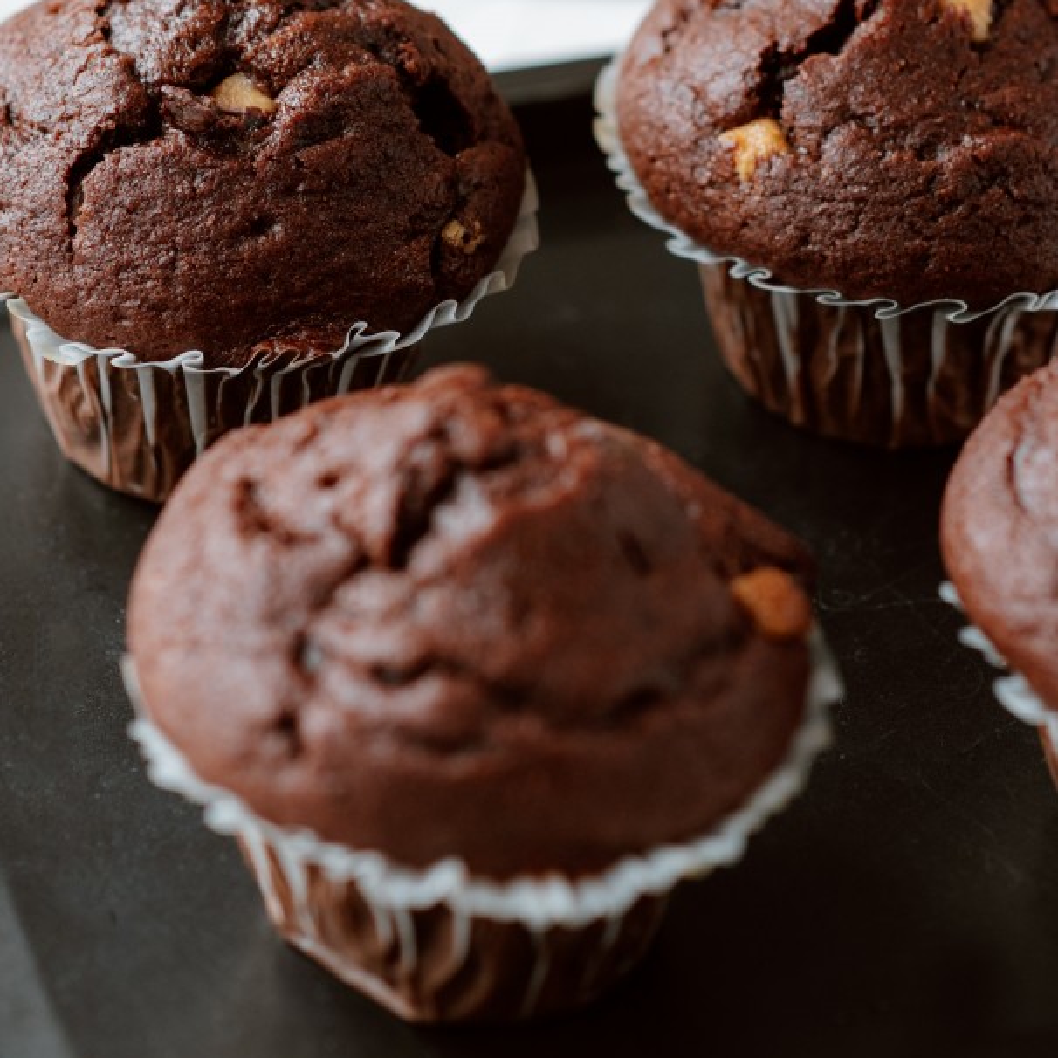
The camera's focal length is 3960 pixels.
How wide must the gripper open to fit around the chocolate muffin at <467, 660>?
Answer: 7.1 cm
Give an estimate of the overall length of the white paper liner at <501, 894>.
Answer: 6.5 cm
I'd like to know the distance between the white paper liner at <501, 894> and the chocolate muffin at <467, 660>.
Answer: 2.4 cm
